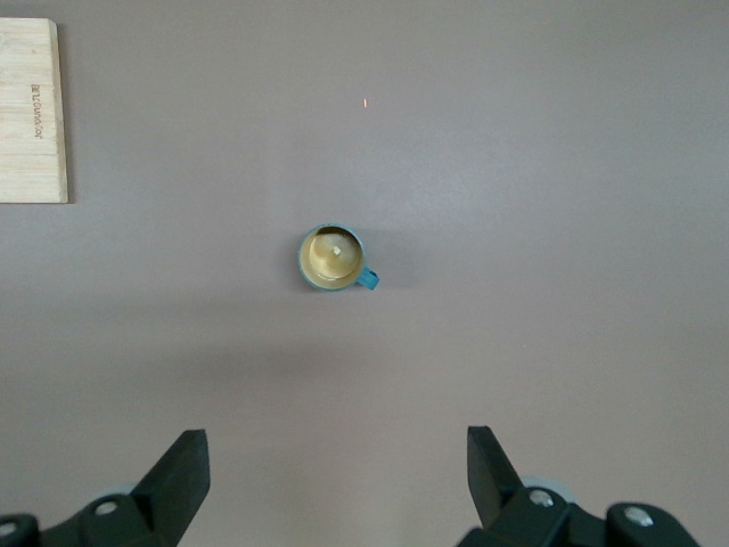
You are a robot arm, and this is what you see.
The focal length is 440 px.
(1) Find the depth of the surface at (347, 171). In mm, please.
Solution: approx. 611 millimetres
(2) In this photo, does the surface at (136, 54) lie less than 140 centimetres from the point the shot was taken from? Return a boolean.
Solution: true
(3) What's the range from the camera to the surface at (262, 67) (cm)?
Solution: approx. 59.7 centimetres
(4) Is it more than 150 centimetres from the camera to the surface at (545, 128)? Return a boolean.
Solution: false
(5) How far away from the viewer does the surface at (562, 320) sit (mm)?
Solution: approx. 637 millimetres
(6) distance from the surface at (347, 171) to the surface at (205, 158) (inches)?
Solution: approx. 7.8 inches
